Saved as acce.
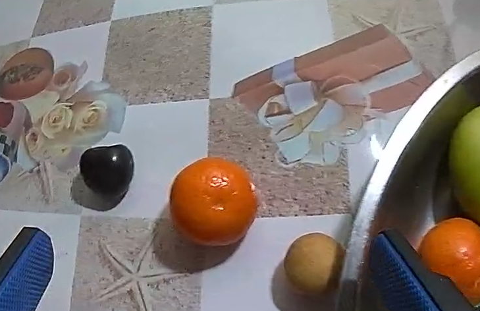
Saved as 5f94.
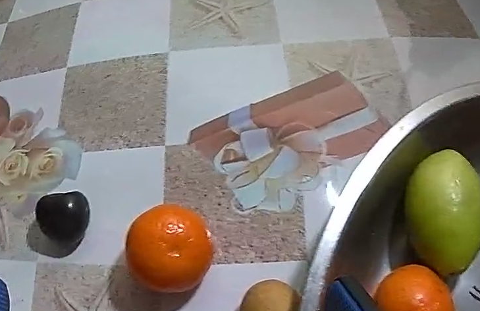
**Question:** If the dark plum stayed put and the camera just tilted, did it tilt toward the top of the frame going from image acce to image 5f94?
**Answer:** Yes

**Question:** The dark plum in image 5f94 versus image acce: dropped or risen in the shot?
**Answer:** Dropped

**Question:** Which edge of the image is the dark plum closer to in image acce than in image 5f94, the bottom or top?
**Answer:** Top

